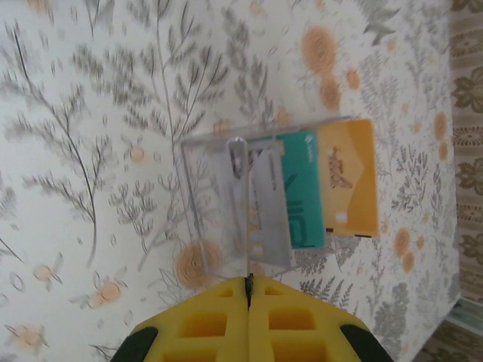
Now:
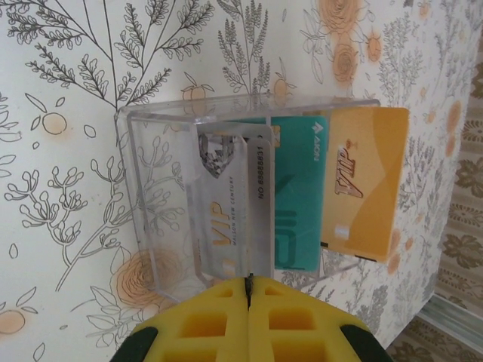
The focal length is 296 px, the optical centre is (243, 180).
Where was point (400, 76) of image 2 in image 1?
[380, 97]
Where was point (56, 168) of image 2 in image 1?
[137, 182]
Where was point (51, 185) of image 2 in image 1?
[135, 194]
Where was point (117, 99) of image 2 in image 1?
[172, 135]
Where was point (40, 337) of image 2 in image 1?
[129, 306]
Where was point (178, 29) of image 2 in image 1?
[208, 85]
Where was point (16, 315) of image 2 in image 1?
[114, 287]
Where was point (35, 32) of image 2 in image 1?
[126, 98]
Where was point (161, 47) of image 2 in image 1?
[198, 98]
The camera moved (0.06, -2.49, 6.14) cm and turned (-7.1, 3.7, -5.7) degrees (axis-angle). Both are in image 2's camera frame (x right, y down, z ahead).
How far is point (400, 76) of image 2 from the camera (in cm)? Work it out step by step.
Match in image 1: (380, 97)
Lens distortion: small
With the camera's turn undone = (380, 97) rotated by (7.1, -3.7, 5.7) degrees = (372, 72)
Parallax in x = 372 − 400 = -28 px
Pixels from centre = 372 − 243 = 129 px
Depth = (focal length × move right − pixels from centre × move ahead) / parallax = (296 × 0.06 − 129 × 6.14) / (-28) = (17.76 − 792.06) / (-28) = -774.3 / (-28) = 27.7 cm
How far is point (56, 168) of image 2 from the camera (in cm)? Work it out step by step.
Match in image 1: (137, 182)
Lens distortion: small
With the camera's turn undone = (137, 182) rotated by (7.1, -3.7, 5.7) degrees = (116, 133)
Parallax in x = 116 − 56 = 60 px
Pixels from centre = 116 − 243 = -127 px
Depth = (focal length × move right − pixels from centre × move ahead) / parallax = (296 × 0.06 − (-127) × 6.14) / 60 = (17.76 − (-779.78)) / 60 = 797.54 / 60 = 13.3 cm
